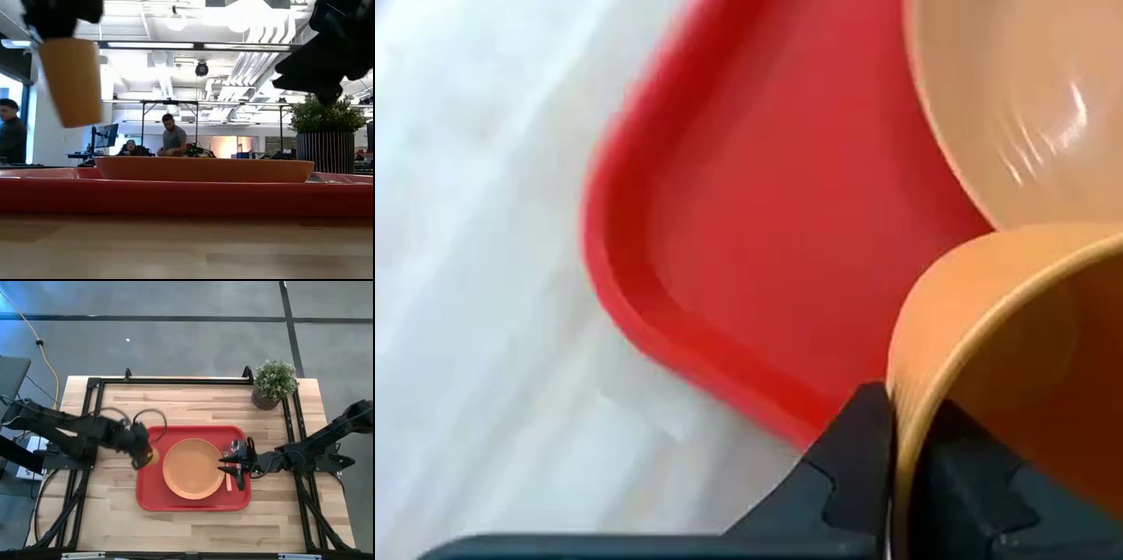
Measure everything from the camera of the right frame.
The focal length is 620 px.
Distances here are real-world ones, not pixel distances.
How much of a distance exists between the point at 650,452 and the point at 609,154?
0.122 metres

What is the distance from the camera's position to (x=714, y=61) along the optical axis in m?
0.259

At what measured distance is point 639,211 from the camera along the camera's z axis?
0.261m

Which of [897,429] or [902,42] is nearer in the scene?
[897,429]

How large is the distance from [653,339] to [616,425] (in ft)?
0.159

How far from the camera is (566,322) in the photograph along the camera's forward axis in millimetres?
272

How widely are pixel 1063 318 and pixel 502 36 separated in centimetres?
26.3

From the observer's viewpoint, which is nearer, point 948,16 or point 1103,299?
point 1103,299

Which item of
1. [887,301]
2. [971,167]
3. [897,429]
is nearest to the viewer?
[897,429]

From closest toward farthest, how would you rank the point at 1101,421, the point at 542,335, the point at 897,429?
the point at 897,429 < the point at 1101,421 < the point at 542,335

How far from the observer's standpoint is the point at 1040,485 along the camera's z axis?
63 mm

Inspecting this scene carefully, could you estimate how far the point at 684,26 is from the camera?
25.3cm

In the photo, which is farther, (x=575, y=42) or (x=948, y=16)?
(x=575, y=42)

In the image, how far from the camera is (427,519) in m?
0.275

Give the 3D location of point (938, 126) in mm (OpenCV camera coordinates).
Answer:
(68, -55, 215)

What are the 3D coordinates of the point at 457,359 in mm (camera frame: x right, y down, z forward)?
(-122, 34, 279)

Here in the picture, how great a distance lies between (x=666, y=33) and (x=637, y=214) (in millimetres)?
84

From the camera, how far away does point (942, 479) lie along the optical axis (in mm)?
71

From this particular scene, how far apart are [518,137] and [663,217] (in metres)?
0.075

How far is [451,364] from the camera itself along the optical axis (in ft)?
0.916

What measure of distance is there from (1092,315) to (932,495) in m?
0.082

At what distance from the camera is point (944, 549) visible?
0.071 m

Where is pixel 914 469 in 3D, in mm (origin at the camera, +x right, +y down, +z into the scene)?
(21, 24, 75)
